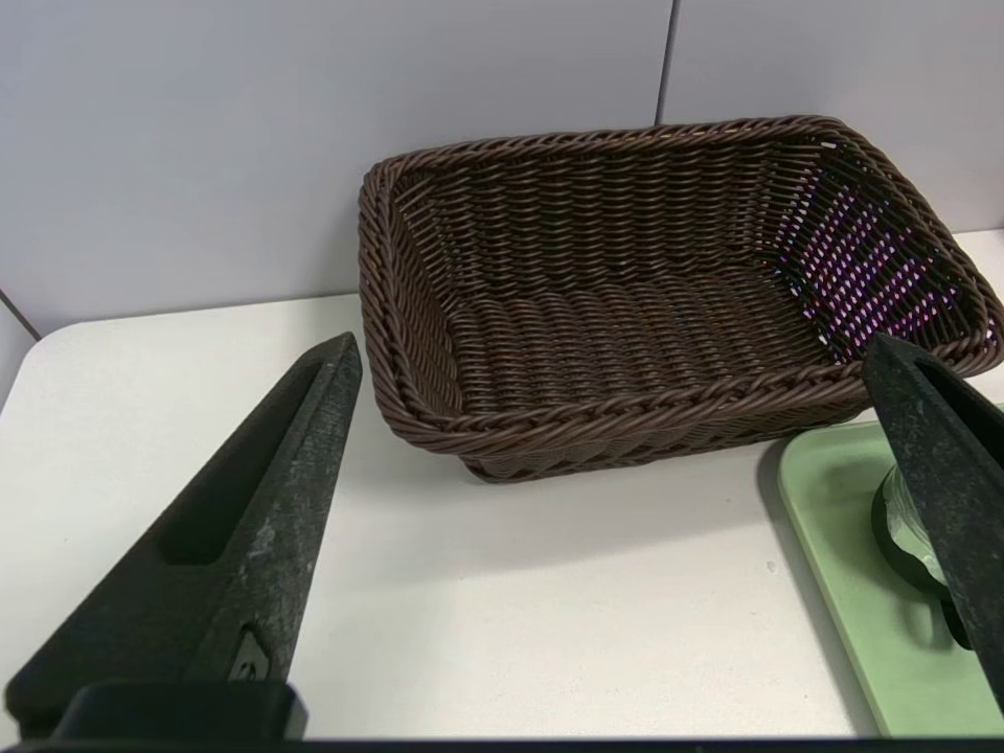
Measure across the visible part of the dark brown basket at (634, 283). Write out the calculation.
Physical size ≈ 29.9 cm
Opposite edges: (365, 328), (959, 249)
Size in the image = √((959 - 365)² + (328 - 249)²) = 599 px
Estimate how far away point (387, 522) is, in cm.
35.1
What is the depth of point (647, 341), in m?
0.419
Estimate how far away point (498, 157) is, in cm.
37.8
